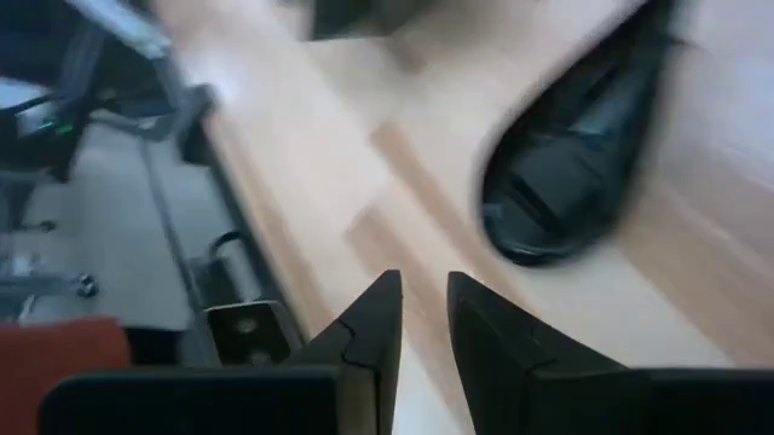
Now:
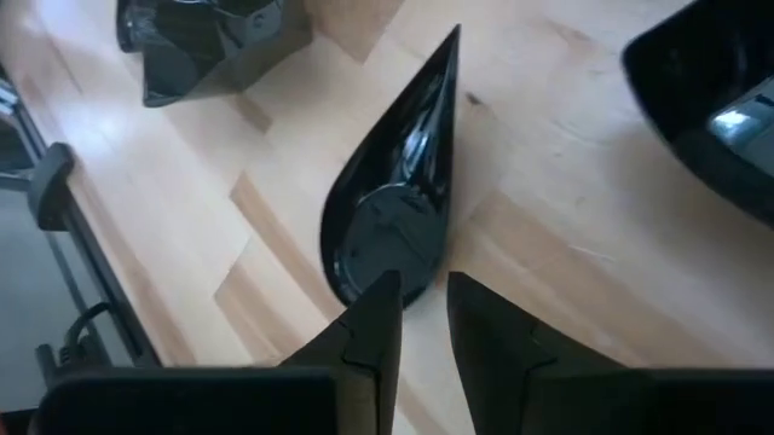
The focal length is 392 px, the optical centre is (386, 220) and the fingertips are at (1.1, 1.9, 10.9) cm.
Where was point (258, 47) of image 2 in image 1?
out of view
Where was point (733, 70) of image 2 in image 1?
out of view
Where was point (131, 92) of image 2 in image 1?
[275, 36]
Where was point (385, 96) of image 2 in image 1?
[559, 37]
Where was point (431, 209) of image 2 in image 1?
[608, 167]
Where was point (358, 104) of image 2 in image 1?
[524, 47]
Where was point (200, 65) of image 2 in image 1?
[351, 6]
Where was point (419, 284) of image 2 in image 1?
[584, 238]
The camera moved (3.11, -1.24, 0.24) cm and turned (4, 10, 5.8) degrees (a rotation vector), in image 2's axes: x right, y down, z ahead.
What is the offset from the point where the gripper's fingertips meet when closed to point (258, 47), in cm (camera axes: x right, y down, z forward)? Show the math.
In image 1: out of view, so can't triangulate
Depth by eye ≈ 15.2 cm
Right of the camera = (x - centre x) · depth / focal length = (258 - 386) · 15.2 / 392 = -5.0 cm
Down from the camera = (y - centre y) · depth / focal length = (47 - 220) · 15.2 / 392 = -6.7 cm
From the fingertips = (right, down, depth) - fingertips = (-5.0, -6.7, 15.2) - (1.1, 1.9, 10.9) = (-6.1, -8.6, 4.3) cm
If I closed now, would that point be between the fingertips? no
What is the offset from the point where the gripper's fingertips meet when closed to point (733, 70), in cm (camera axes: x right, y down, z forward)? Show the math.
In image 1: out of view, so can't triangulate
Depth by eye ≈ 9.0 cm
Right of the camera = (x - centre x) · depth / focal length = (733 - 386) · 9.0 / 392 = 8.0 cm
Down from the camera = (y - centre y) · depth / focal length = (70 - 220) · 9.0 / 392 = -3.4 cm
From the fingertips = (right, down, depth) - fingertips = (8.0, -3.4, 9.0) - (1.1, 1.9, 10.9) = (6.9, -5.3, -1.9) cm
If I closed now, would that point be between the fingertips? no
